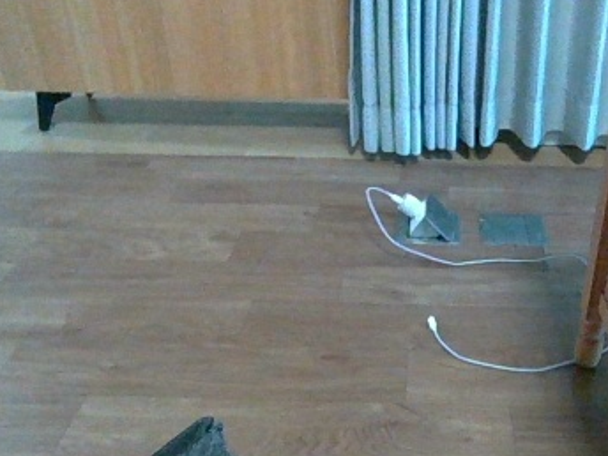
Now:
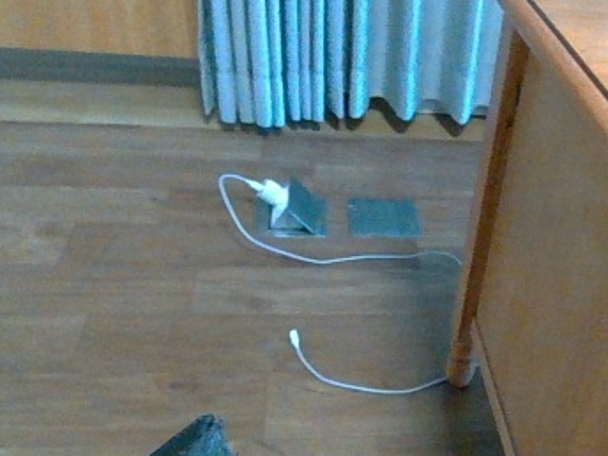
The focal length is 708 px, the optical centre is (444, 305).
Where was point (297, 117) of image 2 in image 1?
[432, 146]
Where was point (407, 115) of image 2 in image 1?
[533, 143]
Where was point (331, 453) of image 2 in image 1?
[467, 418]
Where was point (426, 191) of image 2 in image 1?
[553, 208]
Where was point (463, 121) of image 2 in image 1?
[587, 147]
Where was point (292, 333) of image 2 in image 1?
[430, 319]
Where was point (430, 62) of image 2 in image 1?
[556, 94]
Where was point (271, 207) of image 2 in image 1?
[409, 219]
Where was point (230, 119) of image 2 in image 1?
[373, 149]
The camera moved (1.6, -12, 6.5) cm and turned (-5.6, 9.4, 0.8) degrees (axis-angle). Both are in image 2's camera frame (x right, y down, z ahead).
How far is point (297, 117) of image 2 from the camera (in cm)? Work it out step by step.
Match in image 1: (432, 146)
Lens distortion: small
Without the rotation = (432, 146) rotated by (5.6, -9.4, -0.8) degrees = (310, 69)
Disparity in y = 69 - 117 = -48 px
Pixels from centre = 69 - 305 = -236 px
Depth = (focal length × move down - pixels from centre × move ahead) / disparity = (708 × (-12) - (-236) × 6.5) / (-48) = (-8496 - (-1534)) / (-48) = -6962 / (-48) = 145.0 cm
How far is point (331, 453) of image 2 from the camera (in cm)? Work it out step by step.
Match in image 1: (467, 418)
Lens distortion: small
Without the rotation = (467, 418) rotated by (5.6, -9.4, -0.8) degrees = (352, 349)
Disparity in y = 349 - 453 = -104 px
Pixels from centre = 349 - 305 = 44 px
Depth = (focal length × move down - pixels from centre × move ahead) / disparity = (708 × (-12) - 44 × 6.5) / (-104) = (-8496 - 286) / (-104) = -8782 / (-104) = 84.4 cm
